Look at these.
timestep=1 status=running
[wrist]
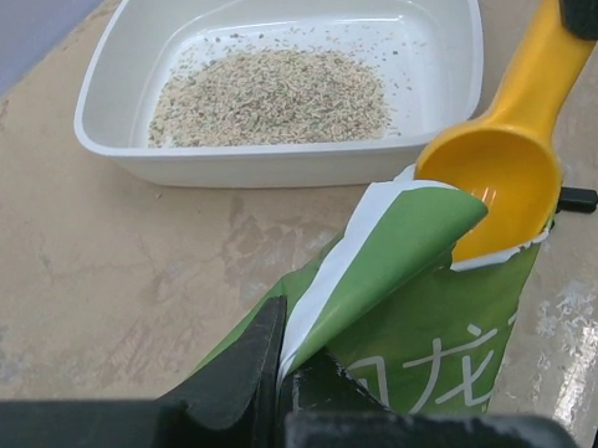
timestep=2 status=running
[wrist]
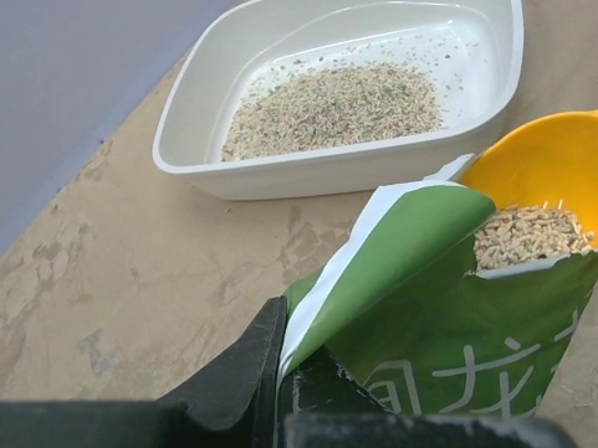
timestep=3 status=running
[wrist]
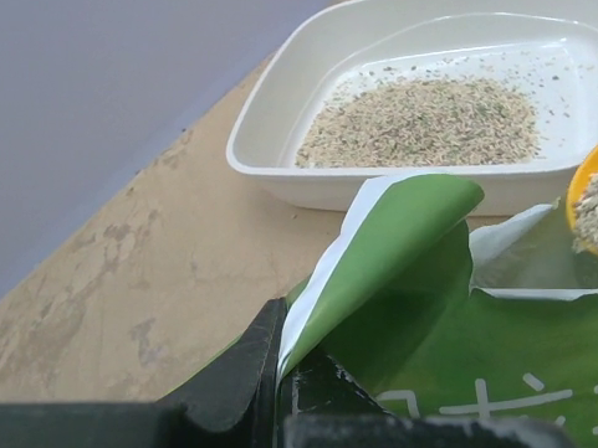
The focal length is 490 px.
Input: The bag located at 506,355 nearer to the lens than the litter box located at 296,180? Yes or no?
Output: Yes
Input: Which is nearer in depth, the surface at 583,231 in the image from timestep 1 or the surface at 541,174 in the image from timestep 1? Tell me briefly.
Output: The surface at 541,174 in the image from timestep 1 is closer to the camera.
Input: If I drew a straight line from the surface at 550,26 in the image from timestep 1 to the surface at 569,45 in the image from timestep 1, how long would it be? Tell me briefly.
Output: They're about 0.9 cm apart.
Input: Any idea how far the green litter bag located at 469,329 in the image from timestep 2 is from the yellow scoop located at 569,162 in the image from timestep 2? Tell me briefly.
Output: They're about 9.5 cm apart.
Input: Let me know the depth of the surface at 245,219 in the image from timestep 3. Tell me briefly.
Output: 53.2 cm or so.
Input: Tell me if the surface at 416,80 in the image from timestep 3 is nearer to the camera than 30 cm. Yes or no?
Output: No
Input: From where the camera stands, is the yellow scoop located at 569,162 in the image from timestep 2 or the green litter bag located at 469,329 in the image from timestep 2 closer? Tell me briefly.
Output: It looks like the green litter bag is nearer.
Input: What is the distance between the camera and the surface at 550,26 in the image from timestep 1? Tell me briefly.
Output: About 16.1 cm.
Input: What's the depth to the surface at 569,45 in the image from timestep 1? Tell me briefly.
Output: Estimated at 16.0 cm.
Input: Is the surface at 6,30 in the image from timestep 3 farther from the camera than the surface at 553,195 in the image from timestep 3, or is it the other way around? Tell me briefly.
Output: Probably the surface at 6,30 in the image from timestep 3.
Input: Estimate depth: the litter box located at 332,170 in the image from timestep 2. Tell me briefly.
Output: Close to 42.3 cm.
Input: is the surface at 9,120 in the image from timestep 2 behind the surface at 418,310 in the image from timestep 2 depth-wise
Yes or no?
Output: Yes
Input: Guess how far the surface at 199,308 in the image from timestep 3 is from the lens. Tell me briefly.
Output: 47.8 cm or so.
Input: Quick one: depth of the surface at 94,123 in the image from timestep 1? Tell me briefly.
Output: The depth is 45.4 cm.
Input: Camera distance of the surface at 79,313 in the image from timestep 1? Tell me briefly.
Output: 42.8 cm from the camera.
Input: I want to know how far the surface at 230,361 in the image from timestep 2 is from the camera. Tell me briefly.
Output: The depth is 9.6 cm.
